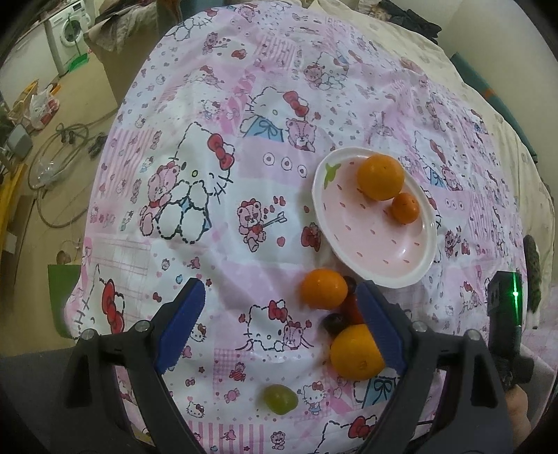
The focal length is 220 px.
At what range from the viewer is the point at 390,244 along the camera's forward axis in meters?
0.26

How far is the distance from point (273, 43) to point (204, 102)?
26.2 centimetres

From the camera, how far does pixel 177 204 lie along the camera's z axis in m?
0.19

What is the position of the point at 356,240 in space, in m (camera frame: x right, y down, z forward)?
(0.092, 0.019, 0.250)

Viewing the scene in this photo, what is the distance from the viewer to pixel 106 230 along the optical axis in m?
0.19

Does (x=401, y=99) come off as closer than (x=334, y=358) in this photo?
No

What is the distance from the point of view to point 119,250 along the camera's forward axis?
0.563 feet

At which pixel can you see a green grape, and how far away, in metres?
(279,398), 0.145 metres

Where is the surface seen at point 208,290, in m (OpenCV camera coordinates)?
(-0.066, 0.060, 0.181)

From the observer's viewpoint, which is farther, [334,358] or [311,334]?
[311,334]

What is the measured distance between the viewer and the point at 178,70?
0.26m

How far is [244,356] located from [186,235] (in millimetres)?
122

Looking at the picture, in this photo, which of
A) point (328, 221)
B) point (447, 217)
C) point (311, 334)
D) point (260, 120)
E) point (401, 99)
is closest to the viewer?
point (311, 334)

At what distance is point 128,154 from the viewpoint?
0.735 feet

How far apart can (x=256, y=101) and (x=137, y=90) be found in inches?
7.46

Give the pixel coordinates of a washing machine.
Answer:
[68, 31]

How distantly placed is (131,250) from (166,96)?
23.3 centimetres

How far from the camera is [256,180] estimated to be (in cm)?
23.3

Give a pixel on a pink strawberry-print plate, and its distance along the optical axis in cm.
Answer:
[412, 269], 23.1 cm

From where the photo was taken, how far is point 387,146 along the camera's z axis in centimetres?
32.2

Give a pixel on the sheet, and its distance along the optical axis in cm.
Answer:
[243,139], 24.8 cm
